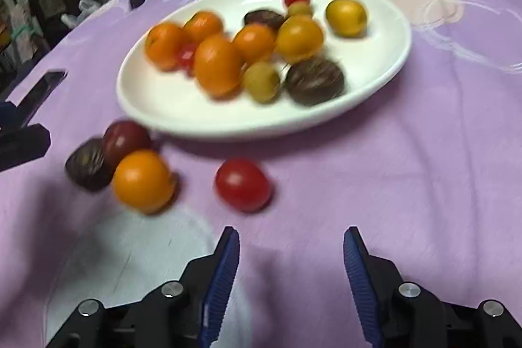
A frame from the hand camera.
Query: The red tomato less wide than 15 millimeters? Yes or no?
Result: no
